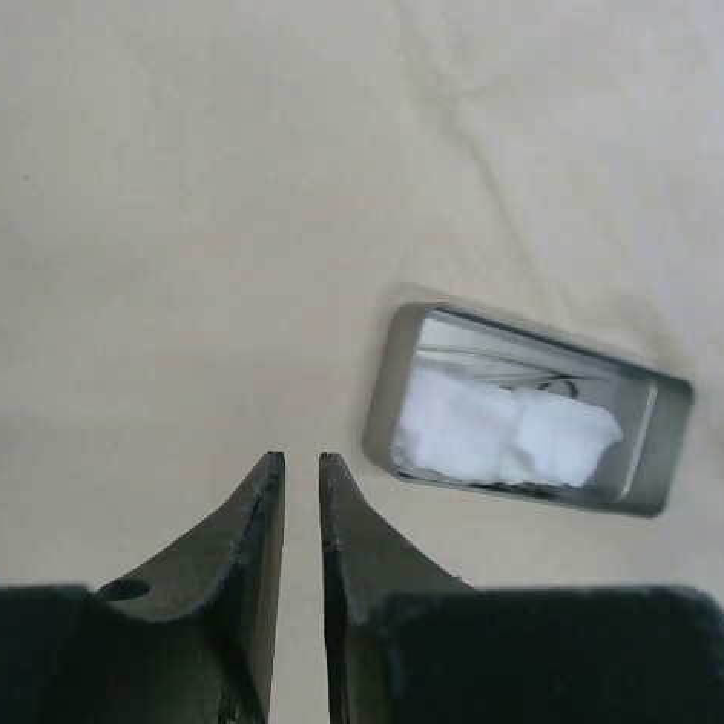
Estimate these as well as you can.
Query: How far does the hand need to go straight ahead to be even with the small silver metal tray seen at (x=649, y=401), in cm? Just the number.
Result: 15.4
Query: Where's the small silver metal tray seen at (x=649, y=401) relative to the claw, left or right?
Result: right
